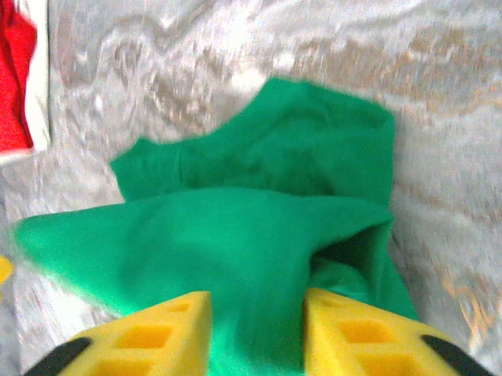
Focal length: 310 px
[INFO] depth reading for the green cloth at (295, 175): 19.5 cm
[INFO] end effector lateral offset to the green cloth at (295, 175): Right by 2.7 cm
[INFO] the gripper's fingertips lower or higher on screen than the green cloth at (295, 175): Lower
